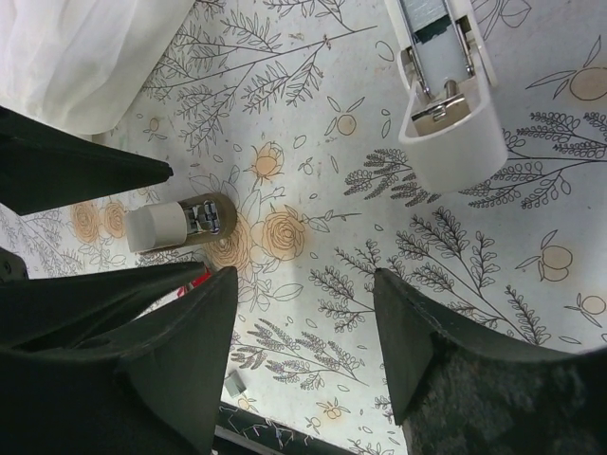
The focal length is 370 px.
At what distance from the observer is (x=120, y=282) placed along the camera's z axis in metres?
0.149

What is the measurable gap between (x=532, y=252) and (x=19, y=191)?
0.719ft

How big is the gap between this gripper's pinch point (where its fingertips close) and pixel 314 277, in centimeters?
4.0

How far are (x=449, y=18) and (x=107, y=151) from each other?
0.504 feet

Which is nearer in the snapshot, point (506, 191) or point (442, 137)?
point (442, 137)

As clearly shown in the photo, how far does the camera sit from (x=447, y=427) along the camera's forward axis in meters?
0.074

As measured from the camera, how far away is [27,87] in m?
0.217

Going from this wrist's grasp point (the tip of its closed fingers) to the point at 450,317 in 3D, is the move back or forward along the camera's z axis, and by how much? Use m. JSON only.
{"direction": "back", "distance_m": 0.055}

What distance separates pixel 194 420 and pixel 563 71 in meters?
0.159

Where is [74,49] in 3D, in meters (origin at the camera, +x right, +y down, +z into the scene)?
(-0.125, -0.098, 0.197)

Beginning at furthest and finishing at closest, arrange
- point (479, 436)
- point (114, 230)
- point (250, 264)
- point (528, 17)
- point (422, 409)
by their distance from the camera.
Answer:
point (114, 230) → point (250, 264) → point (528, 17) → point (422, 409) → point (479, 436)

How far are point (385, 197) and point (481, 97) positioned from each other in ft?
0.266

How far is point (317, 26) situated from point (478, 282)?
0.132 metres

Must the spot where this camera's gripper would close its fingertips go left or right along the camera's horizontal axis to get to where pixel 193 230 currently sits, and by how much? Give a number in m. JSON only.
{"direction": "left", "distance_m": 0.057}

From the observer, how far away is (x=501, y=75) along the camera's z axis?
0.134 metres

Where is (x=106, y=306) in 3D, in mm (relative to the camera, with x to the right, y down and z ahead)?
(-83, 31, 154)

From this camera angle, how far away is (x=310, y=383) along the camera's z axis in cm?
20.1

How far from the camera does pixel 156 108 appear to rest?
22.8 cm

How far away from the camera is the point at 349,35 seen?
16.0 cm

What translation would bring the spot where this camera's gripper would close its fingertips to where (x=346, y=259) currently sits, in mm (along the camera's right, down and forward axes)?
(20, -5, 29)

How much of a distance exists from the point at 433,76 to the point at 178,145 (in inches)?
6.08

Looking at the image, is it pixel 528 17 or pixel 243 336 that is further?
pixel 243 336

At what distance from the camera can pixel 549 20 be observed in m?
0.124

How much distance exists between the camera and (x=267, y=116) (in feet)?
0.616

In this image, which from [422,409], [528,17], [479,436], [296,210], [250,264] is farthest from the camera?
[250,264]

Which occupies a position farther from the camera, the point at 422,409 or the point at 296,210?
the point at 296,210

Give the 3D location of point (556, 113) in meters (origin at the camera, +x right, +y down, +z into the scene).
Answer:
(0.087, -0.041, 0.127)
